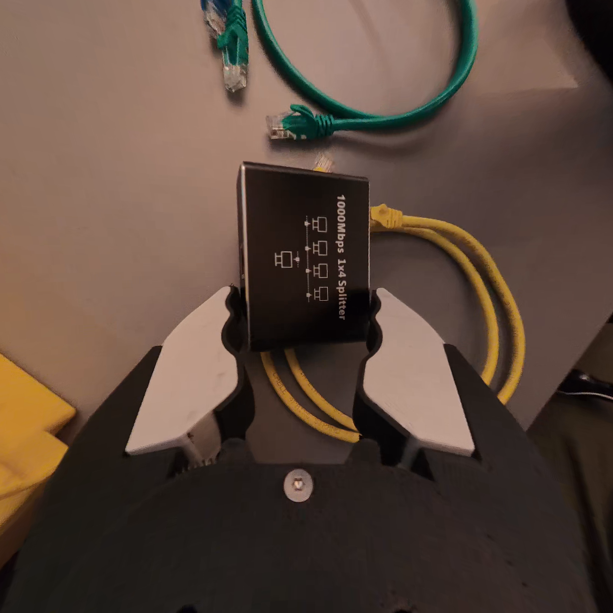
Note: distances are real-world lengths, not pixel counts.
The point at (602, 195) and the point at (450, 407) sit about 10 inches from each other.
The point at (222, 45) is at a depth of 5 inches.
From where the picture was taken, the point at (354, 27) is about 6 inches away.
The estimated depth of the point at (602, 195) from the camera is 8 inches.
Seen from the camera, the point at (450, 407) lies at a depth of 3 inches.
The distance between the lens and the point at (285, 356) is 6 inches.
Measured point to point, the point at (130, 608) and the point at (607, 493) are 12 inches apart.
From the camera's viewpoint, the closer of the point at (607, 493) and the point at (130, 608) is the point at (130, 608).
